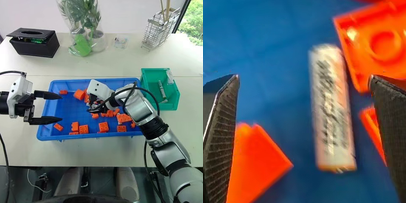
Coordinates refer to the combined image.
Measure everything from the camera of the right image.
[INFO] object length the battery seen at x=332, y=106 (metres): 0.053
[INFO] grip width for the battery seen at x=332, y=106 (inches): 0.6
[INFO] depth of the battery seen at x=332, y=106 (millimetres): 117
